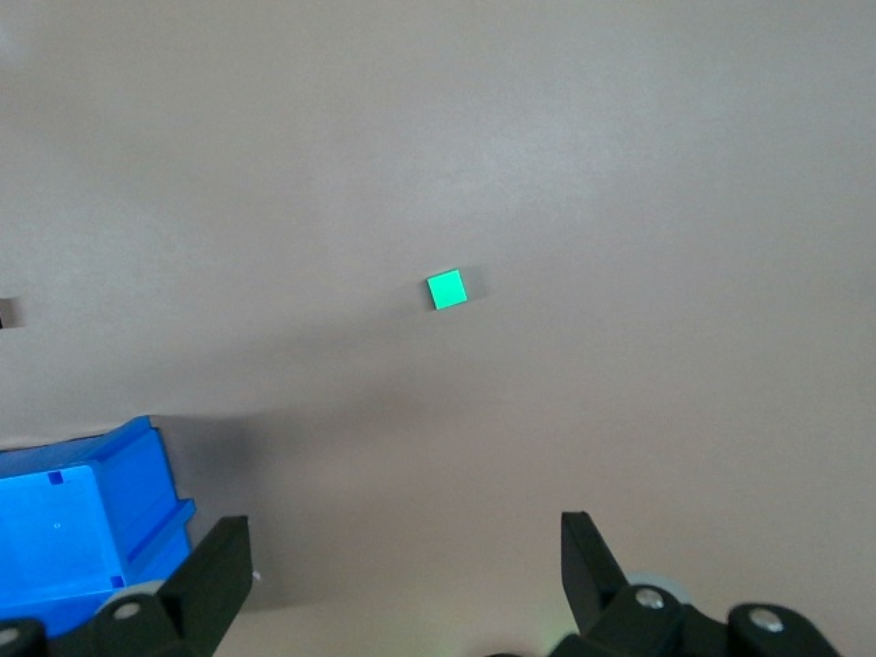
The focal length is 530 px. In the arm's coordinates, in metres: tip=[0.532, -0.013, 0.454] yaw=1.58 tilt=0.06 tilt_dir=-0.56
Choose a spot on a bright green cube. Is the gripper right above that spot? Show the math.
Bright green cube: at (445, 286)
Going straight down, the gripper lands at: (441, 316)
Offset right in the picture ≈ 0.005 m
Offset up in the picture ≈ 0.036 m
Picture right, in the arm's axes = (cos(yaw), sin(yaw)) = (cos(1.58), sin(1.58)) = (-0.009, 1.000)
Picture up, in the arm's axes = (-sin(yaw), cos(yaw)) = (-1.000, -0.009)
Move = offset right × picture right + offset up × picture up = 0.005 × (-0.009, 1.000) + 0.036 × (-1.000, -0.009) = (-0.036, 0.005) m
Goal = tip + move = (0.532, -0.013) + (-0.036, 0.005) = (0.496, -0.008) m
Length of the move = √((-0.036)² + 0.005²) = 0.036 m
Lined up (within 0.02 m)? 0.036 ≥ 0.02, so no
